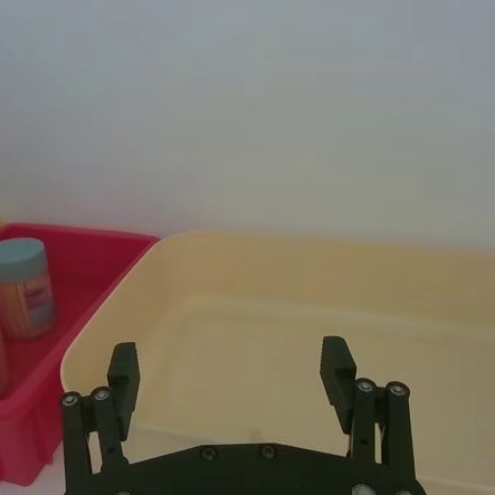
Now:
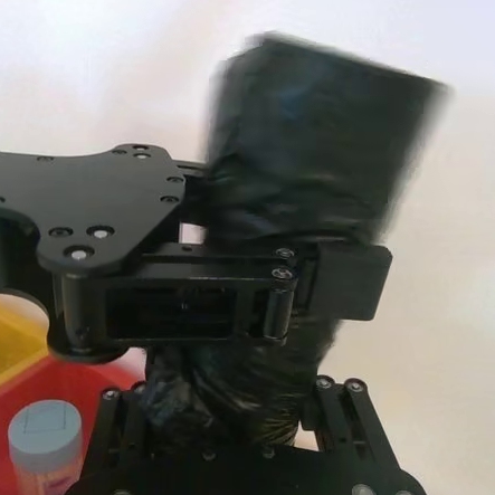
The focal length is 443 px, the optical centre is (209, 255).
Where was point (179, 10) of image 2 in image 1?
out of view
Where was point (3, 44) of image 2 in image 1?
out of view
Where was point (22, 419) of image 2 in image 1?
out of view
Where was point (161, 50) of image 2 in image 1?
out of view
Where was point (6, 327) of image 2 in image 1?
out of view
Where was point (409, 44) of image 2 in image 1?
out of view
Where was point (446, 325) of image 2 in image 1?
[293, 94]
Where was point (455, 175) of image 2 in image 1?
out of view
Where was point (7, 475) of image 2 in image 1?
out of view
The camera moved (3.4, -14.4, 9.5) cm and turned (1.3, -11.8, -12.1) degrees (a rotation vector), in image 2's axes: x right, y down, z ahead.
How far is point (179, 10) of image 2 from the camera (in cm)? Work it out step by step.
Same point in image 1: out of view, so can't triangulate
Depth by eye ≈ 27.9 cm
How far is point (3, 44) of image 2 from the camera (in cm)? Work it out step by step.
Same point in image 1: out of view, so can't triangulate
Depth by eye ≈ 36.1 cm
